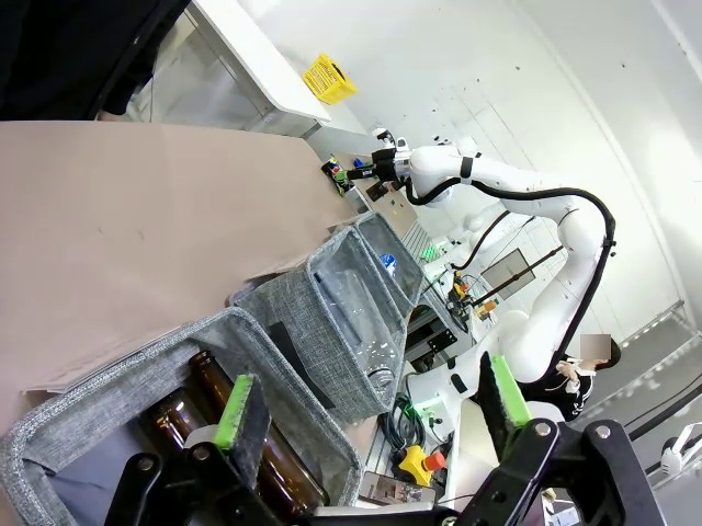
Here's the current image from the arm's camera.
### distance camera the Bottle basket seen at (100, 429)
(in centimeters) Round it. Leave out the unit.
25

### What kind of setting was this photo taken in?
It was taken in a robotics lab or workshop with white walls.

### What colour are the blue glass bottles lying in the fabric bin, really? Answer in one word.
Brown

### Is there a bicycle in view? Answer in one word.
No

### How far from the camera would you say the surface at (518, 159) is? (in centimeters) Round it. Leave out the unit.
297

